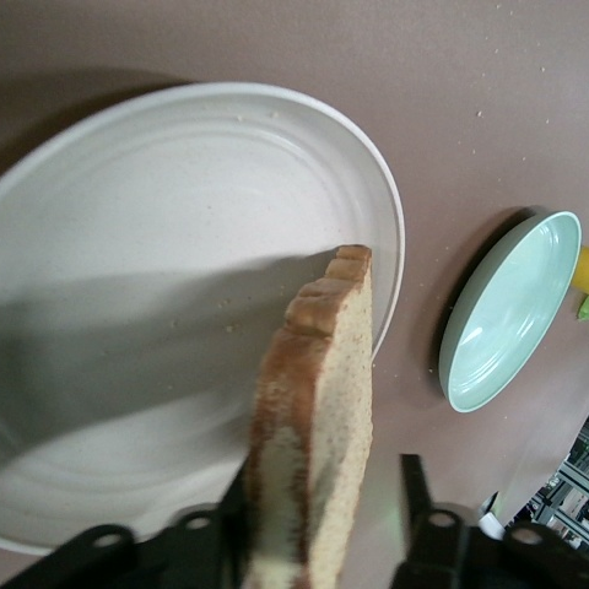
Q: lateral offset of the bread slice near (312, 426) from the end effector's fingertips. Left: 0.2 cm.
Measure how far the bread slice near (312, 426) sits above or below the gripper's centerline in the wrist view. Up: 3.6 cm.
